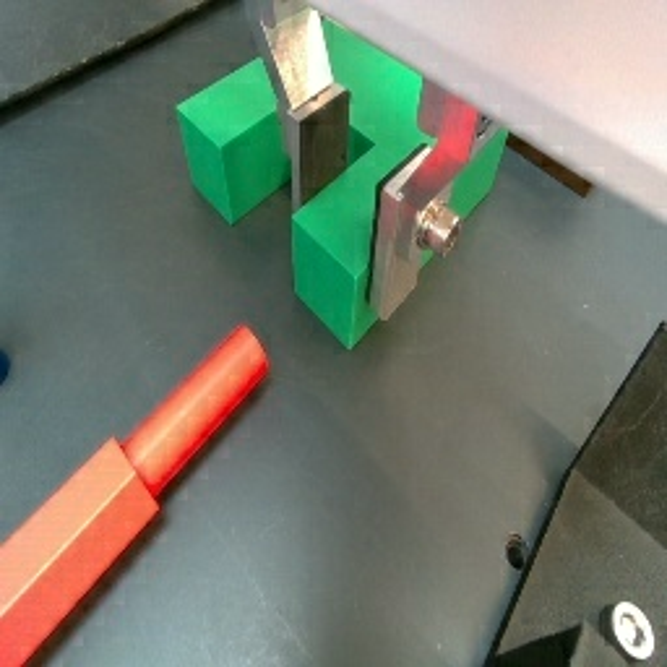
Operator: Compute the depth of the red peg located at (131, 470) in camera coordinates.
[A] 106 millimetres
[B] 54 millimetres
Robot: [A]
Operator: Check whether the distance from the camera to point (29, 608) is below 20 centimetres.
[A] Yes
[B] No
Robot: [A]
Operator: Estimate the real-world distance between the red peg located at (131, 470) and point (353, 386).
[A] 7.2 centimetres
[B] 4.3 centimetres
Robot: [A]
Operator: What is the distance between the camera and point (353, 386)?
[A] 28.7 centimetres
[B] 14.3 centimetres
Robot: [B]
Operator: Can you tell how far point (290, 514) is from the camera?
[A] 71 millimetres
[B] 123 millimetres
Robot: [B]
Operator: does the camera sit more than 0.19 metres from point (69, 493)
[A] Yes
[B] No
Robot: [B]
